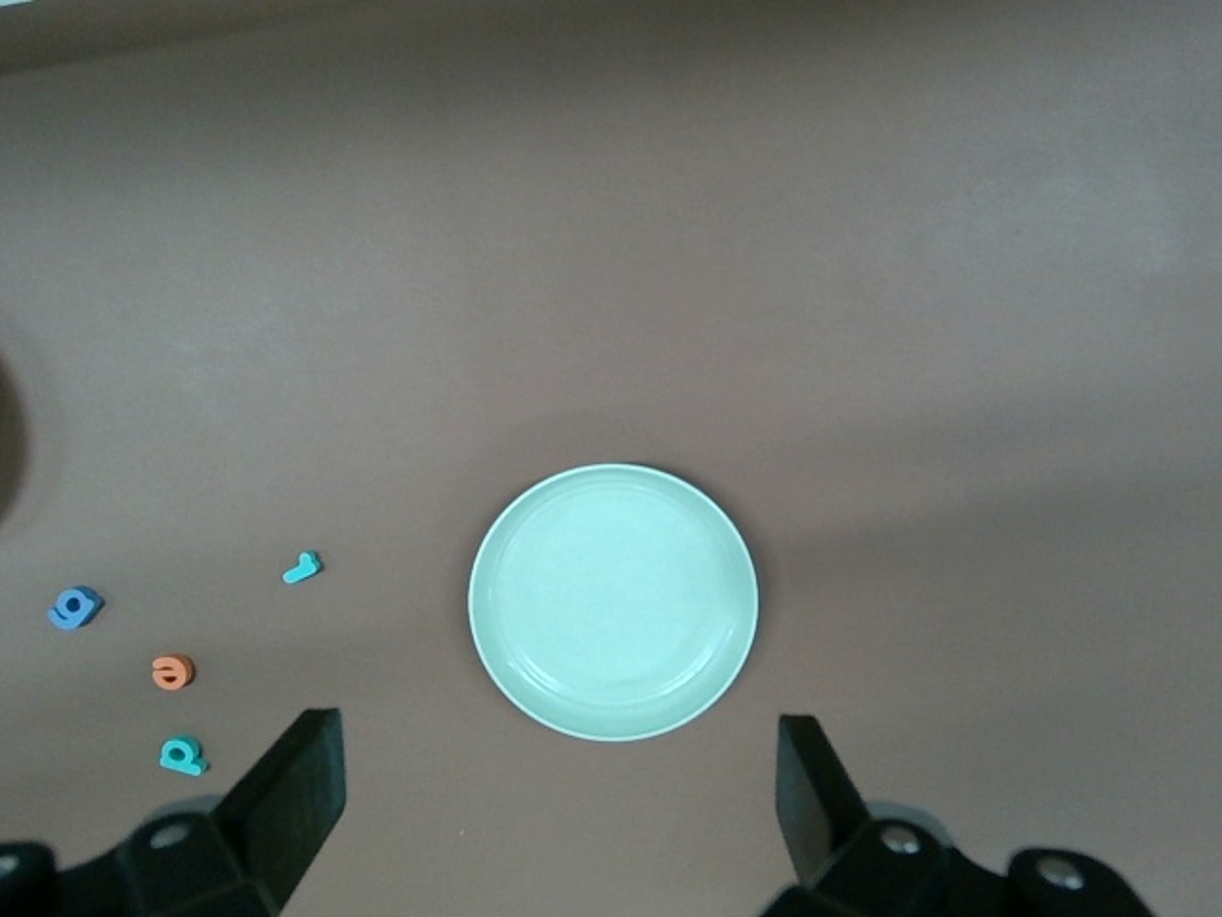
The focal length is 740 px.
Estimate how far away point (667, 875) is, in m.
0.561
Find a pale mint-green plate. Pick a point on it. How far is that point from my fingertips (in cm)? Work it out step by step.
Where the fingertips would meet: pixel (567, 730), depth ≈ 16.4 cm
Pale mint-green plate: pixel (613, 577), depth ≈ 52.4 cm
Forward = object depth - fingertip depth = 52.4 - 16.4 = 36.0 cm
Right of the fingertips ≈ 0.9 cm
Down from the fingertips ≈ 2.3 cm
Total distance = √(forward² + right² + down²) = √(36.0² + 0.9² + 2.3²) = 36.1 cm
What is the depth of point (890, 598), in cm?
52.7
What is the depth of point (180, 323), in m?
0.506
